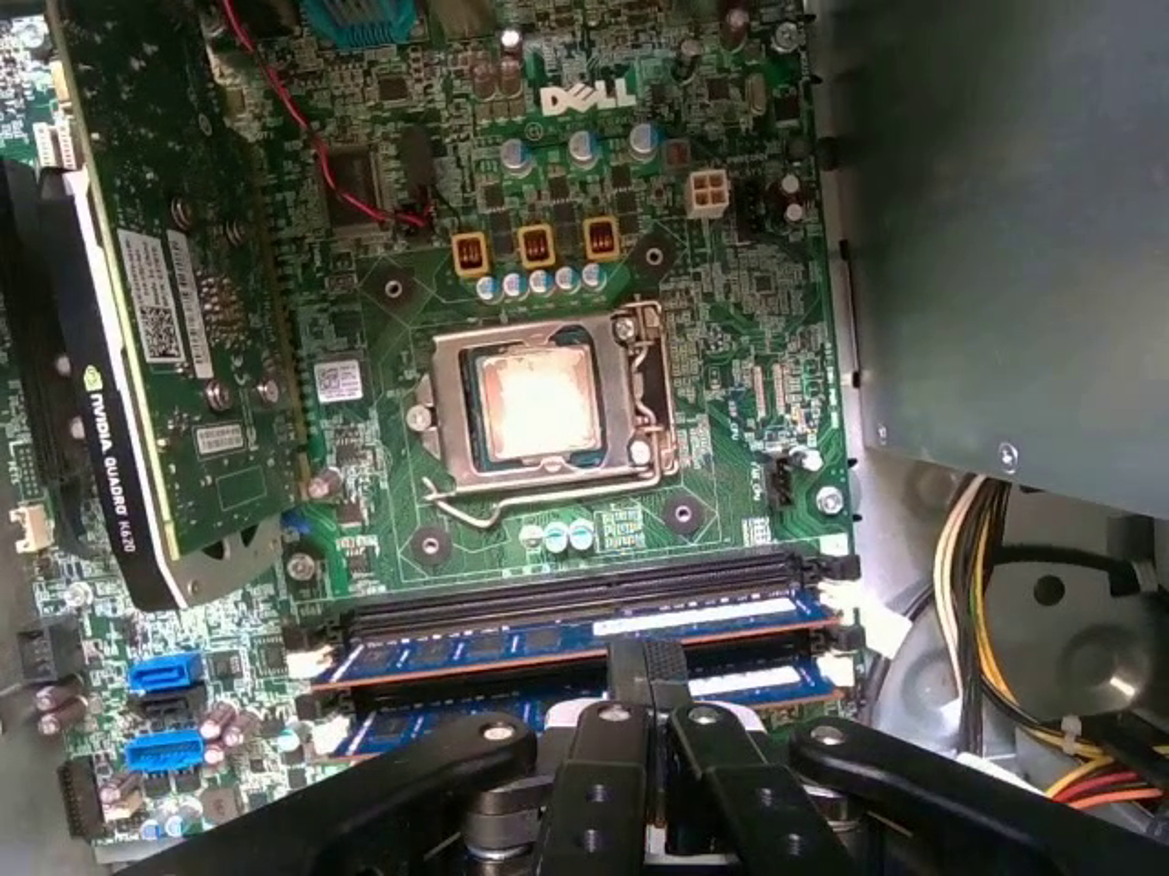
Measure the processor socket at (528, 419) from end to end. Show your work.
True size ≈ 7.3 cm
Edge pixels: (420, 437), (670, 397)
Size in pixels = √((670 − 420)² + (437 − 397)²) = 253 px
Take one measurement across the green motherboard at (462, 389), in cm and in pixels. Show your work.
True size ≈ 17.4 cm
Edge pixels: (143, 389), (837, 389)
Size in pixels = 837 − 143 = 694 px
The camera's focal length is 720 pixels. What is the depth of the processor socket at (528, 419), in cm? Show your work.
Distance from the camera = focal length × true size ÷ size in pixels = 720 × 7.3 ÷ 253 = 20.8 cm
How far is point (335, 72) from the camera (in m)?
0.200
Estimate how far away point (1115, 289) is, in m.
0.112
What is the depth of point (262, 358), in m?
0.184
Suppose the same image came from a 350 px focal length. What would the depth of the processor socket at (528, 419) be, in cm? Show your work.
Distance from the camera = focal length × true size ÷ size in pixels = 350 × 7.3 ÷ 253 = 10.1 cm
